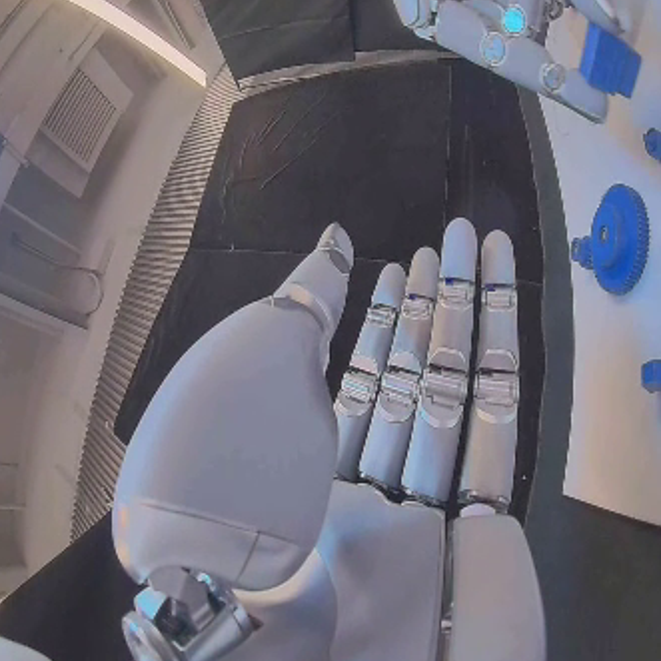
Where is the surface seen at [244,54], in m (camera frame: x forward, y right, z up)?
(1.032, -0.406, 1.119)

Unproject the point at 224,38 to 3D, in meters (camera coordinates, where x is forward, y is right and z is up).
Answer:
(0.960, -0.496, 1.168)

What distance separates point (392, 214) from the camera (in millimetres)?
759

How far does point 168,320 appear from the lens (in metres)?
0.957

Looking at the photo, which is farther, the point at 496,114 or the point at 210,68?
the point at 210,68

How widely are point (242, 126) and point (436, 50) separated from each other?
95.7 centimetres

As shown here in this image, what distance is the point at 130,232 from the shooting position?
1.297 m

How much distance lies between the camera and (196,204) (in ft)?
3.689

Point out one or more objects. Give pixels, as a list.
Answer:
- small blue block [610, 60]
- blue gear [616, 226]

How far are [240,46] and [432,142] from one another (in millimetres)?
1026

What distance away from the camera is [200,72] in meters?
1.407

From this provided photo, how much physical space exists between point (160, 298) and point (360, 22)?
1.367 metres

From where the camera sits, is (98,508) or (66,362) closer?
(98,508)

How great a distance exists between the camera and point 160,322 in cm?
96.8

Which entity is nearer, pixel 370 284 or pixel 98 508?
pixel 370 284

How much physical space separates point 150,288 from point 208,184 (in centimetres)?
49.5

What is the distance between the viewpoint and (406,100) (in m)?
0.849

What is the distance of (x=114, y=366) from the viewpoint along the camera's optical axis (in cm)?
107.7
